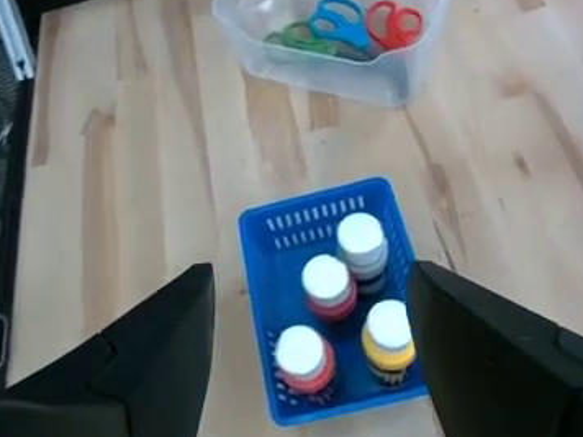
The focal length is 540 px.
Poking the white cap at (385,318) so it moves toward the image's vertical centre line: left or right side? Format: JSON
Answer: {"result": "right"}
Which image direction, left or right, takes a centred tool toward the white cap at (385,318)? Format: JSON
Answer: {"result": "right"}
